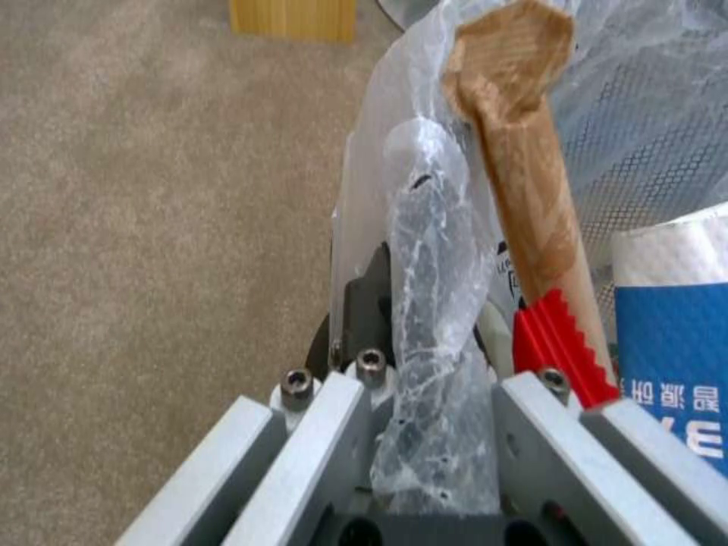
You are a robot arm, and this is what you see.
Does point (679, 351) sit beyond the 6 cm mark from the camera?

yes

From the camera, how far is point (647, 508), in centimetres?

6.0 cm

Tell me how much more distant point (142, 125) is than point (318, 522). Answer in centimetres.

49.0 cm

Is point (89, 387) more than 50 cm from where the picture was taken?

no

